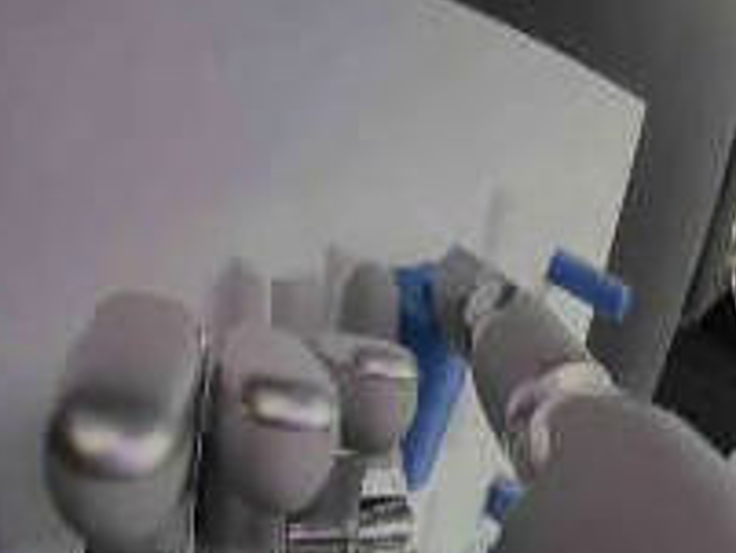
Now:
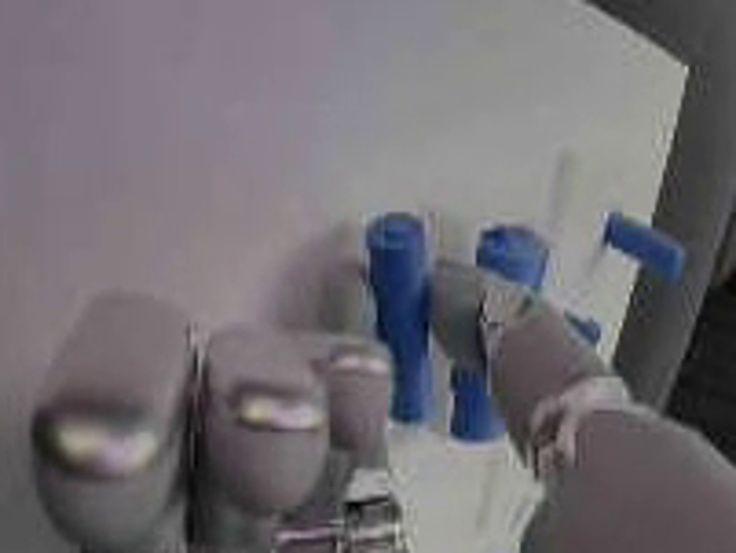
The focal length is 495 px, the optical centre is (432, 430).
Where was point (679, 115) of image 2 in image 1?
[636, 155]
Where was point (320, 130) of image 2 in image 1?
[219, 171]
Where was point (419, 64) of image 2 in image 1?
[331, 101]
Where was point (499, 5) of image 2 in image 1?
[426, 39]
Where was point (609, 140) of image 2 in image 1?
[556, 180]
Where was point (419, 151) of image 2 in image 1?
[333, 192]
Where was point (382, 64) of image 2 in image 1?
[289, 101]
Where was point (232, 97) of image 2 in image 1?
[123, 139]
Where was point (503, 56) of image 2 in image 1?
[430, 92]
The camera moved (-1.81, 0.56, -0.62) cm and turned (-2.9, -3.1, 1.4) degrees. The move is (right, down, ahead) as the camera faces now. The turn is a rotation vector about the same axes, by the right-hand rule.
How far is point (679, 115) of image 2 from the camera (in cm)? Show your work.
Same point in image 1: (636, 155)
Lens distortion: too large to triangulate
Depth ≈ 28.4 cm
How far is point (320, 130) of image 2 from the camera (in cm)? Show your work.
Same point in image 1: (219, 171)
Lens distortion: too large to triangulate
Depth ≈ 10.9 cm
